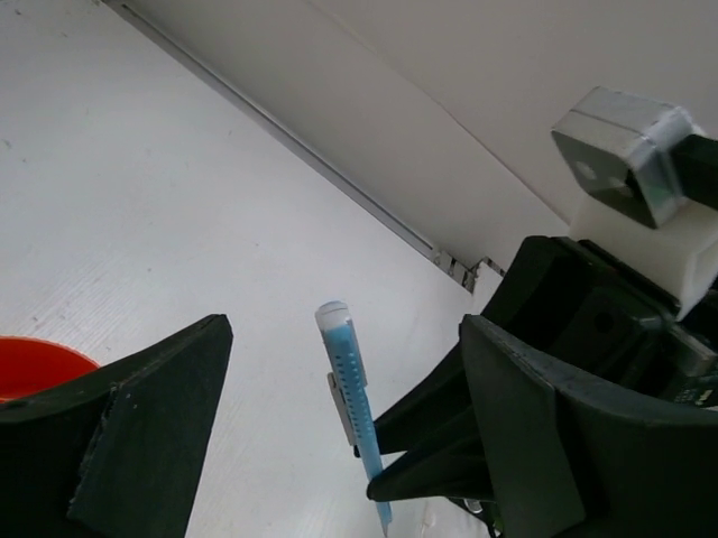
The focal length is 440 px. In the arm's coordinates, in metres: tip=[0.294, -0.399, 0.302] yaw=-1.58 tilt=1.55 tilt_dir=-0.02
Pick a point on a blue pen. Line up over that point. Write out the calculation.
Blue pen: at (348, 378)
Spot straight below the gripper: (167, 485)
Offset right in the image ~ 0.004 m
Offset up in the image ~ -0.017 m, after correcting for the viewing angle (in raw pixels, the point is above the landing spot)
Image right, in the arm's axes = (cos(yaw), sin(yaw)) = (cos(-1.58), sin(-1.58)) = (-0.009, -1.000)
Image up, in the arm's axes = (-sin(yaw), cos(yaw)) = (1.000, -0.009)
Move = offset right * image right + offset up * image up = 0.004 * (-0.009, -1.000) + (-0.017) * (1.000, -0.009) = (-0.017, -0.004) m
Goal = tip + move = (0.294, -0.399) + (-0.017, -0.004) = (0.277, -0.403) m
Distance to move = sqrt((-0.017)**2 + (-0.004)**2) = 0.017 m
Lined up already (within 0.02 m)? 0.017 < 0.02, so yes
